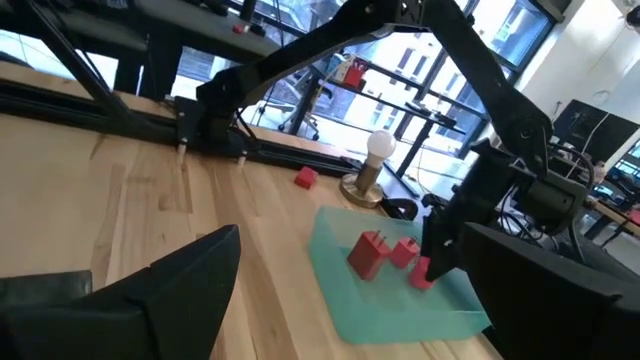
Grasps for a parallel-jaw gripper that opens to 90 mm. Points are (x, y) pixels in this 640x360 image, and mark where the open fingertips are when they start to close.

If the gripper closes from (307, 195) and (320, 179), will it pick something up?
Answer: No

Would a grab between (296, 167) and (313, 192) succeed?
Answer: No

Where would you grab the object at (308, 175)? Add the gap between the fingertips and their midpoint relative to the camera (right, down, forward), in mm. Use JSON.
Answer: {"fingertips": [[294, 173], [317, 185]], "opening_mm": 53, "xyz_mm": [-42, -1, 665]}

